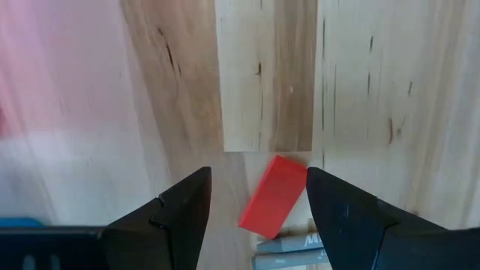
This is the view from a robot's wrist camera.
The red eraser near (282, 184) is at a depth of 12.4 centimeters.
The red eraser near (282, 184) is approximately 2.1 centimeters in width.
